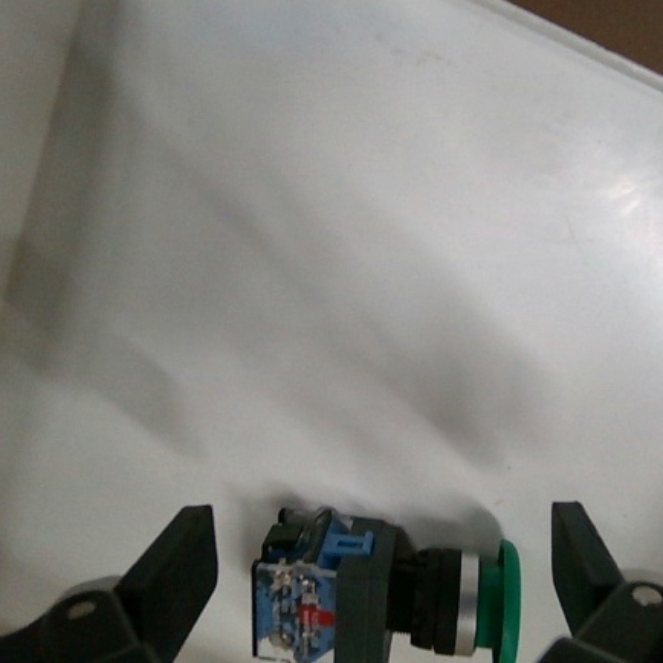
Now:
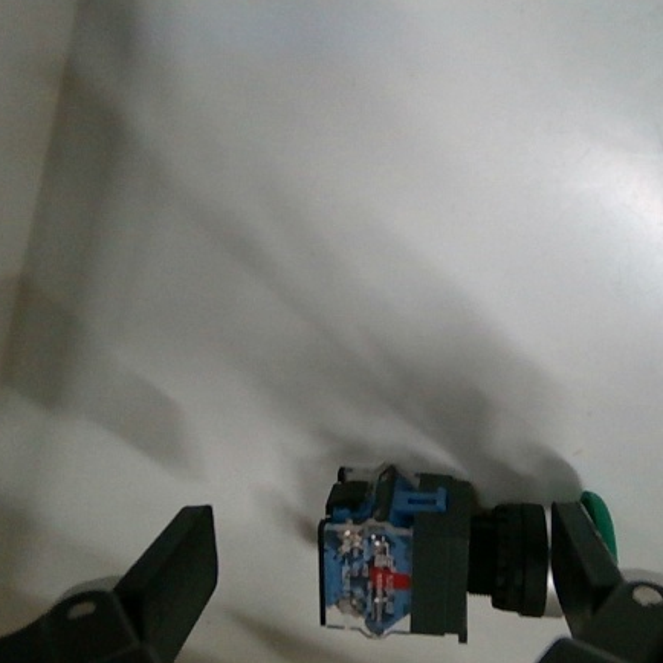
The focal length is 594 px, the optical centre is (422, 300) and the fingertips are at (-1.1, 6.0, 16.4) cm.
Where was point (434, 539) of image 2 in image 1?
[356, 581]
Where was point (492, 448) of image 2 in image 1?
[423, 495]
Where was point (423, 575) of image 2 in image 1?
[346, 613]
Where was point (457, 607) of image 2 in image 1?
[376, 644]
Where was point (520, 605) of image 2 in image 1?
[433, 644]
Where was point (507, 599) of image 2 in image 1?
[421, 638]
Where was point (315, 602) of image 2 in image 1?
[248, 635]
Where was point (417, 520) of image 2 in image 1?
[343, 562]
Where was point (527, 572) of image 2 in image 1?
[440, 614]
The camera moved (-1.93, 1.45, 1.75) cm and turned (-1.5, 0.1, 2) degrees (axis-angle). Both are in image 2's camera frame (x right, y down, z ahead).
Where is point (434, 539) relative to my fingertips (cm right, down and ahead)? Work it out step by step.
Match in image 1: (356, 581)
Lens distortion: small
With the camera's turn undone = (356, 581) rotated by (1.5, -0.1, -2) degrees = (365, 564)
Shift in x = 365 − 434 = -69 px
Pixels from centre = 365 − 422 = -57 px
Depth = (focal length × move right − pixels from centre × move ahead) ÷ shift = (594 × (-1.93) − (-57) × 1.75) ÷ (-69) = (-1146.42 − (-99.75)) ÷ (-69) = -1046.67 ÷ (-69) = 15.2 cm
Right of the camera = (x − centre x) × depth ÷ focal length = (434 − 422) × 15.2 ÷ 594 = 0.3 cm
Down from the camera = (y − centre y) × depth ÷ focal length = (539 − 300) × 15.2 ÷ 594 = 6.1 cm
Offset = (right, down, depth) − fingertips = (0.3, 6.1, 15.2) − (-1.1, 6.0, 16.4) = (1.4, 0.1, -1.2) cm
If I closed now, would that point be between the fingertips? yes
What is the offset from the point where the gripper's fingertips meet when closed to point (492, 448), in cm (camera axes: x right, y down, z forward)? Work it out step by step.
Match in image 1: (423, 495)
Lens distortion: small
With the camera's turn undone = (423, 495) rotated by (1.5, -0.1, -2) degrees = (428, 478)
Shift in x = 428 − 492 = -64 px
Pixels from centre = 428 − 422 = 6 px
Depth = (focal length × move right − pixels from centre × move ahead) ÷ shift = (594 × (-1.93) − 6 × 1.75) ÷ (-64) = (-1146.42 − 10.5) ÷ (-64) = -1156.92 ÷ (-64) = 18.1 cm
Right of the camera = (x − centre x) × depth ÷ focal length = (492 − 422) × 18.1 ÷ 594 = 2.1 cm
Down from the camera = (y − centre y) × depth ÷ focal length = (448 − 300) × 18.1 ÷ 594 = 4.5 cm
Offset = (right, down, depth) − fingertips = (2.1, 4.5, 18.1) − (-1.1, 6.0, 16.4) = (3.2, -1.5, 1.7) cm
If I closed now, would that point be between the fingertips? no
